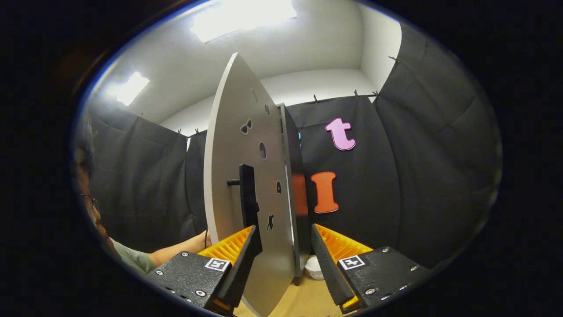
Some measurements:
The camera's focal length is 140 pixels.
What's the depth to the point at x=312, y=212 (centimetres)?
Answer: ~78 cm.
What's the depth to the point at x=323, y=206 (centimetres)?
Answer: ~77 cm.
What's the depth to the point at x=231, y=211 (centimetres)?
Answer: ~15 cm.
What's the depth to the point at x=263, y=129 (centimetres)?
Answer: ~33 cm.
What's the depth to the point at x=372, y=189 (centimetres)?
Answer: ~70 cm.
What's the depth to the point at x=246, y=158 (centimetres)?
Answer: ~22 cm.
